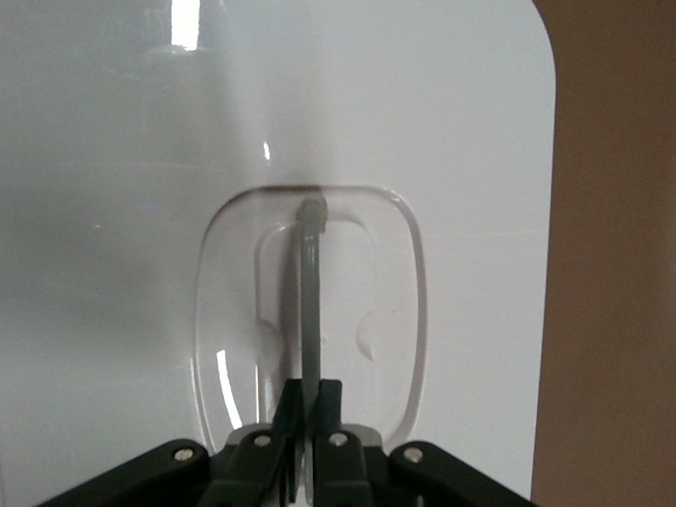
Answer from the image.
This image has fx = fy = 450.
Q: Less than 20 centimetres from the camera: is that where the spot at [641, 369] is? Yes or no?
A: no
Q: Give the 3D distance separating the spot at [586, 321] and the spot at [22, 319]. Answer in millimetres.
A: approximately 470 millimetres
